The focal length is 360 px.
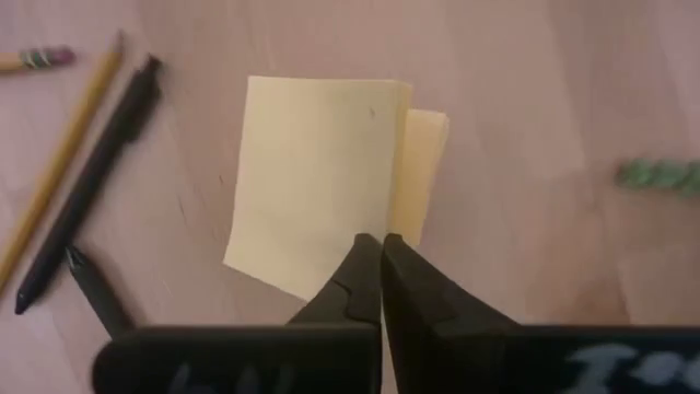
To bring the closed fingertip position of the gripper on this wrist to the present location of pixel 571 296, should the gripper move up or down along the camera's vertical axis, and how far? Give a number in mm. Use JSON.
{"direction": "down", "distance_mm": 33}

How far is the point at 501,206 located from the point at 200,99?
0.515 feet

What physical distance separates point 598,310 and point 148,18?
0.873 feet

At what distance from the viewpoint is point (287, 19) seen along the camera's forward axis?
0.169 metres

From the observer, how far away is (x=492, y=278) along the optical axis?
17.7cm

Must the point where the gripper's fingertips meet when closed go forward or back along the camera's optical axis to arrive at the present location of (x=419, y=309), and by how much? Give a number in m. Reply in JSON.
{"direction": "back", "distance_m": 0.043}

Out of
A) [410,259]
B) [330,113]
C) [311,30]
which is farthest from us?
[311,30]

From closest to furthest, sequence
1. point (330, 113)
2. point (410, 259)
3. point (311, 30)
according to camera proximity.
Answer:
point (410, 259) < point (330, 113) < point (311, 30)

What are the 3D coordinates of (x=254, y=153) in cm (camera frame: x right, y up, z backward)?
(-3.7, 1.6, -13.8)

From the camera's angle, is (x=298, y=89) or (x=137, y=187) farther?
(x=137, y=187)

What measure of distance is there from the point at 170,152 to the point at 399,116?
12.5 cm

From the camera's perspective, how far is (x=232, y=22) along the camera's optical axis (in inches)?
6.69

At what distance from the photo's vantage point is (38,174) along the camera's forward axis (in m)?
0.177

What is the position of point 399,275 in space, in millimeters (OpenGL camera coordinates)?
(11, -18, -78)

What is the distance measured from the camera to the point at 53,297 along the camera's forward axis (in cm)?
18.1

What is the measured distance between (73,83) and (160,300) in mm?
116

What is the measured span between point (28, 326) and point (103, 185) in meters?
0.086

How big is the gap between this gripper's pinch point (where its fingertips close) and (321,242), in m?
0.024

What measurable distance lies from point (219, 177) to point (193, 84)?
0.154 ft

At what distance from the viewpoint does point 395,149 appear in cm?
10.6

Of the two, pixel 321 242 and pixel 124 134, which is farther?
pixel 124 134

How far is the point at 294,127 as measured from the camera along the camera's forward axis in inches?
4.97

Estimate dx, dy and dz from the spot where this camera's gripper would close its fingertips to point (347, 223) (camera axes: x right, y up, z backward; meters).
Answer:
(-0.011, 0.009, -0.006)

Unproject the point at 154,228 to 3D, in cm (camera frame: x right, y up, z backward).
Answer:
(-9.8, -1.7, -17.8)

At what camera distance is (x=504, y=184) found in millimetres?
174

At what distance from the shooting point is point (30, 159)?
177 millimetres

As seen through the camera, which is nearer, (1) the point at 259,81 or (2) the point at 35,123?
(1) the point at 259,81
